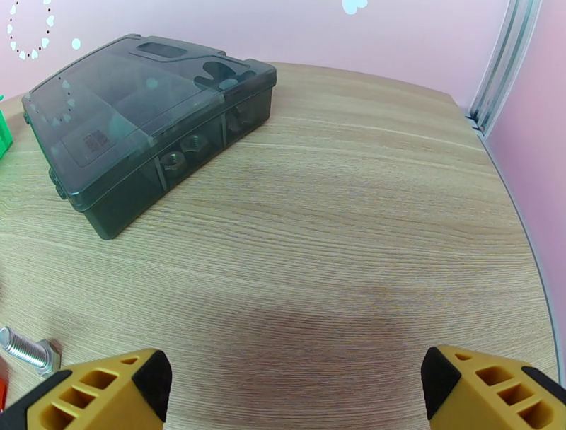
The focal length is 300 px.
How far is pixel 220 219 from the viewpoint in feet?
0.687

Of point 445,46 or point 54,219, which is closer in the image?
point 54,219

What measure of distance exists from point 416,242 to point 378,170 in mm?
78

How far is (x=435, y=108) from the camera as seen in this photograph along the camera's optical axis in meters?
0.352

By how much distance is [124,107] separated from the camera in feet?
0.639

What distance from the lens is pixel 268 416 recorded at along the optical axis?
0.438 ft

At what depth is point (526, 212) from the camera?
31.3 cm

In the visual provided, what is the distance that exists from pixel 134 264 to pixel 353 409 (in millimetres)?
166

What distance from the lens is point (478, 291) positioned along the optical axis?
0.190 m

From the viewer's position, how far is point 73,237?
0.185 meters

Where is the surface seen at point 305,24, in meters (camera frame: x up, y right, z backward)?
(0.271, 0.017, -0.335)

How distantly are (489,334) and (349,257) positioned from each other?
125 mm

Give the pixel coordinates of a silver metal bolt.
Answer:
(28, 348)

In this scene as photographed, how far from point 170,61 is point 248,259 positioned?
21.8 centimetres

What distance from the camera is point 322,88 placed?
343 millimetres

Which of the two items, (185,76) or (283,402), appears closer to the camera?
(283,402)

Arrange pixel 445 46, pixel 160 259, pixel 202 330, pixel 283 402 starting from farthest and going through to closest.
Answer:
pixel 445 46 → pixel 160 259 → pixel 202 330 → pixel 283 402

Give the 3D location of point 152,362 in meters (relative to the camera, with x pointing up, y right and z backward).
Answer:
(-0.044, -0.045, -0.079)
